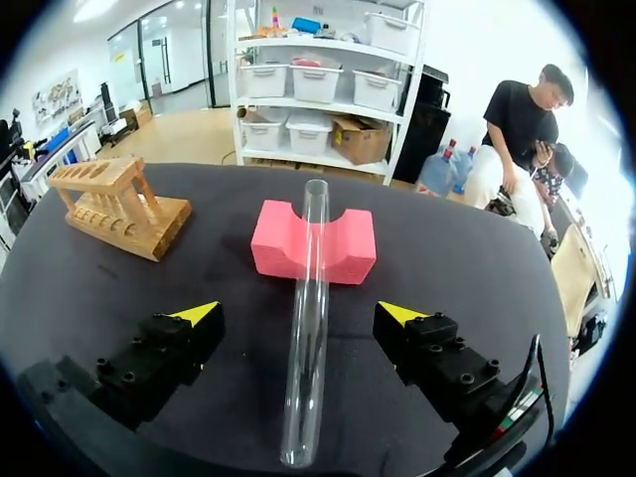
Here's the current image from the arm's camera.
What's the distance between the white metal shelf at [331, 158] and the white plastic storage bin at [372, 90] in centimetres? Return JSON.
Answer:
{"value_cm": 56.3}
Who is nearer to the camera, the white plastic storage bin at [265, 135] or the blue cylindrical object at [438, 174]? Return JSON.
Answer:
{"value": "blue cylindrical object"}
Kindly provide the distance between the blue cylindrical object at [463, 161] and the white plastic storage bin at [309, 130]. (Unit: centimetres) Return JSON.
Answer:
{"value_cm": 129.1}
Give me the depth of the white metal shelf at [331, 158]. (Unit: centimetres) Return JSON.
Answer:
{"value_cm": 140.8}
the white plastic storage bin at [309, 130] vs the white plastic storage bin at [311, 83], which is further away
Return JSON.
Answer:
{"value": "white plastic storage bin at [309, 130]"}
